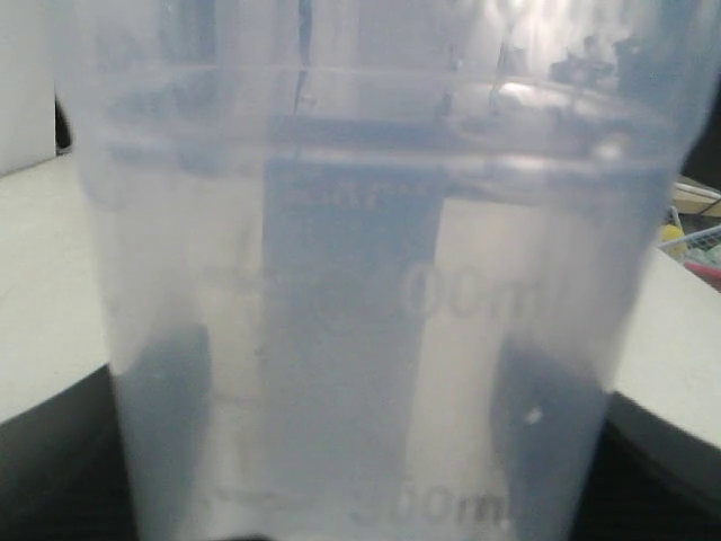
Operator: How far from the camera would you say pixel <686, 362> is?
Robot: 35.2cm
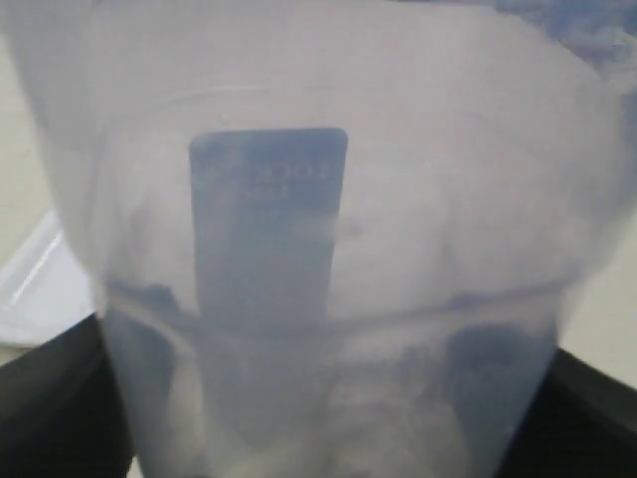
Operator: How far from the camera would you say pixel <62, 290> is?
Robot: 24.4cm
